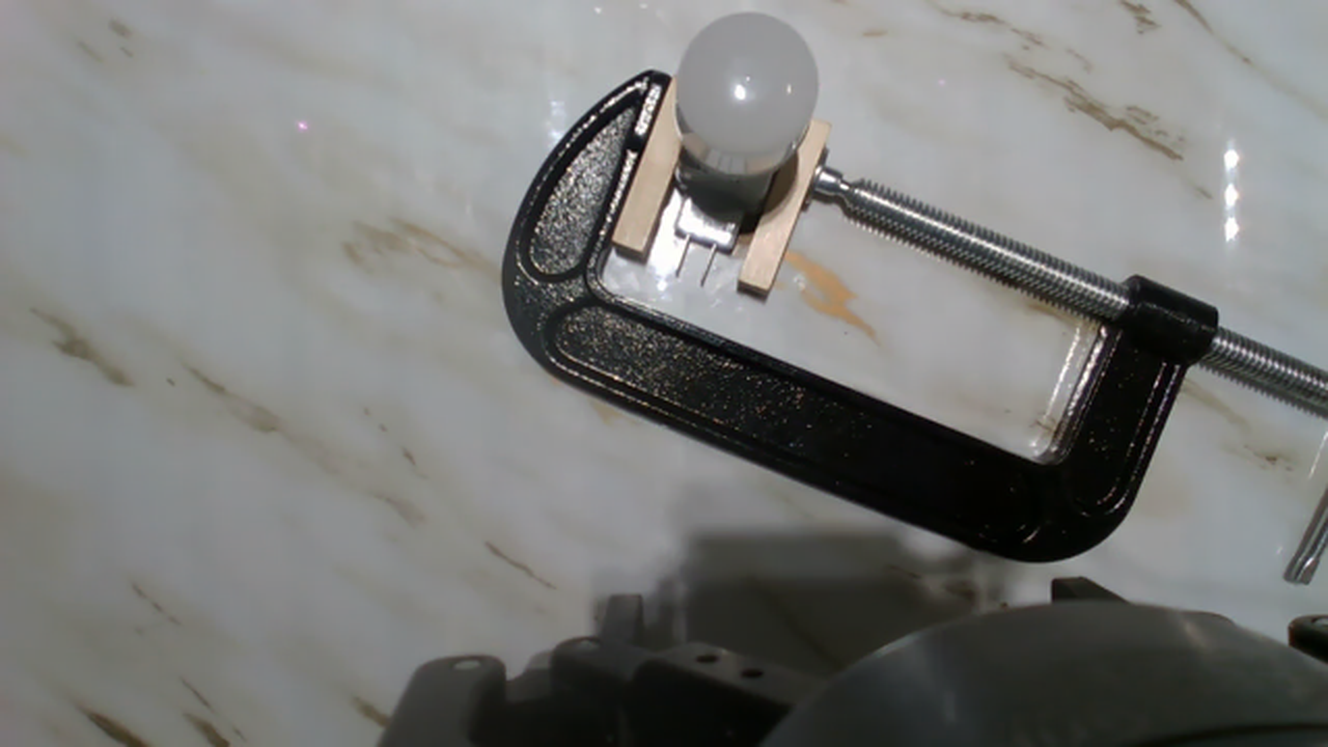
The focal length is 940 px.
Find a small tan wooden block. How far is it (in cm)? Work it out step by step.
Position in the image: (791, 187)
Edges: (750, 291), (817, 121)
Span in pixels = sqrt((817 - 750)**2 + (291 - 121)**2) = 183 px
True span ~ 7.7 cm
Distance = focal length * true span / span in pixels = 940 * 7.7 / 183 = 39.6 cm
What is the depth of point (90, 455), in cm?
42.6
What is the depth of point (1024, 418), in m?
0.428
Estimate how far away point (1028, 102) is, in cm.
42.3
